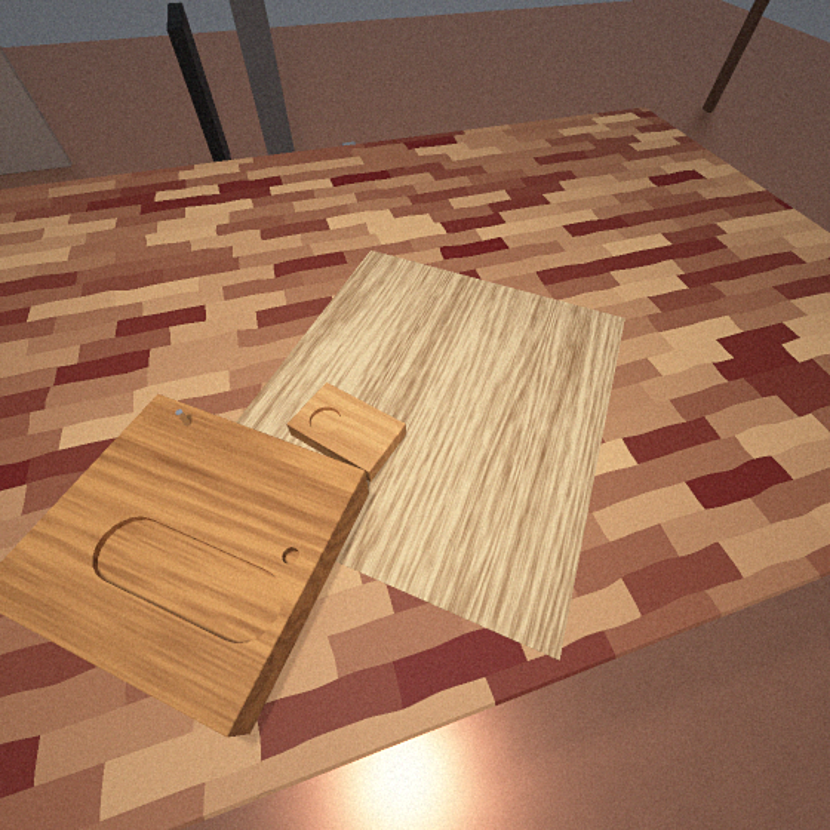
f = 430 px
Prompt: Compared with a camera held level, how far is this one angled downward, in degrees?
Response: Roughly 55°.

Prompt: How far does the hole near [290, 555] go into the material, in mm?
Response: Roughly 7 mm.

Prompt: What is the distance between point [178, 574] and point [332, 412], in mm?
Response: Roughly 146 mm.

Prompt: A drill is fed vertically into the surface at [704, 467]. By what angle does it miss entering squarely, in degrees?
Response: Roughly 0°.

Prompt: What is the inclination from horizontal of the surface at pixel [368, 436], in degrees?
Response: Roughly 0°.

